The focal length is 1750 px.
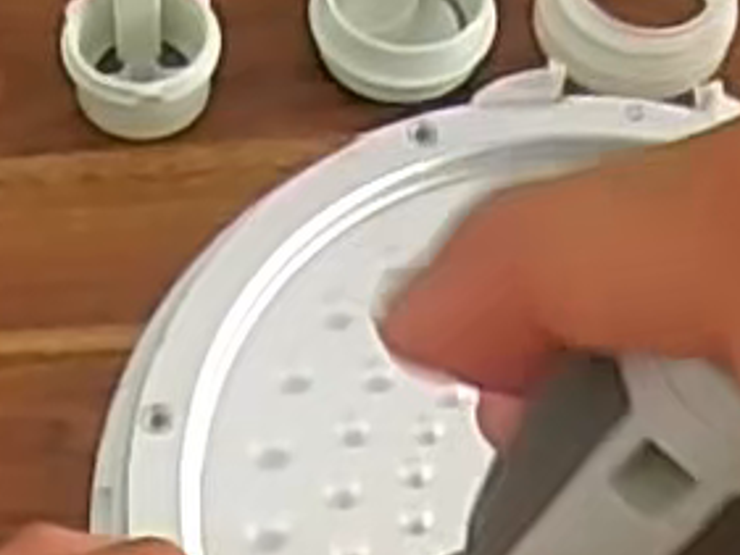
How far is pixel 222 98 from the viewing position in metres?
0.407

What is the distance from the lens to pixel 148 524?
337 millimetres

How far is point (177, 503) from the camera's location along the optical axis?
13.34 inches

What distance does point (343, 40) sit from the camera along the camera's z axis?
40.1 cm

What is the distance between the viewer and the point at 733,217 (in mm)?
133
